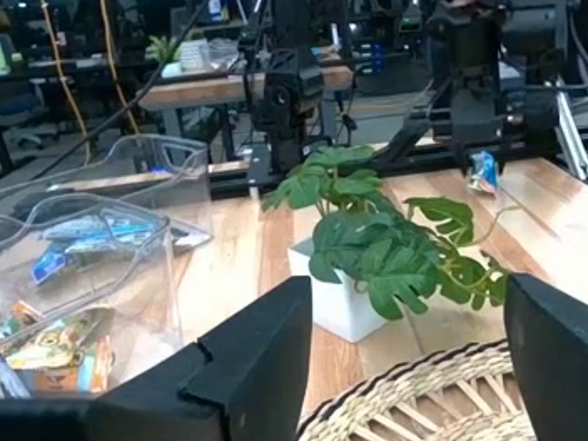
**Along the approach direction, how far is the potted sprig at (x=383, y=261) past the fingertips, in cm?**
20.5 cm

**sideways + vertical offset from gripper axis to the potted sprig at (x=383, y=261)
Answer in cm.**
Right: 0.1 cm; down: 8.9 cm

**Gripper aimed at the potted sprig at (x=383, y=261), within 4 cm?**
No

